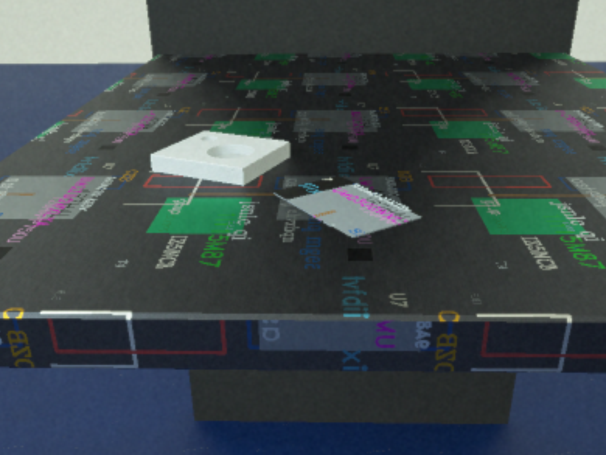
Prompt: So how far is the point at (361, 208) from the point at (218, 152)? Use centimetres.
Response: 14

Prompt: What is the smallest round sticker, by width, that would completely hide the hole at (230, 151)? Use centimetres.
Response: 3

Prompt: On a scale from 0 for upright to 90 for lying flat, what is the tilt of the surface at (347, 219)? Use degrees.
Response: 90

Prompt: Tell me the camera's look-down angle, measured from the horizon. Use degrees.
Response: 24

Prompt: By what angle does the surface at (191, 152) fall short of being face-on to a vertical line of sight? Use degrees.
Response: 1

